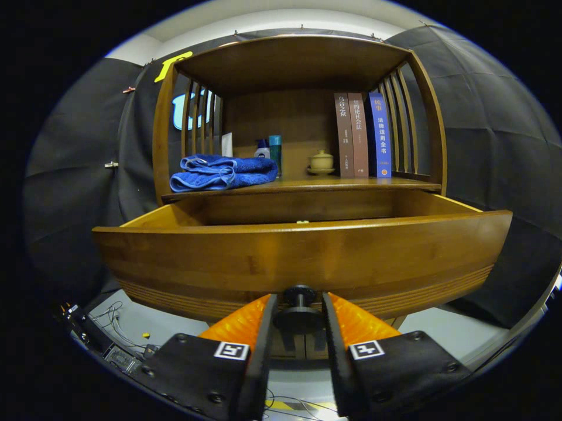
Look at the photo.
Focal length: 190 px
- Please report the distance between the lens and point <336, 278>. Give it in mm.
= 142
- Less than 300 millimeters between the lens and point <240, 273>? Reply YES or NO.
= YES
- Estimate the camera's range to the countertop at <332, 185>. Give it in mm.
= 292
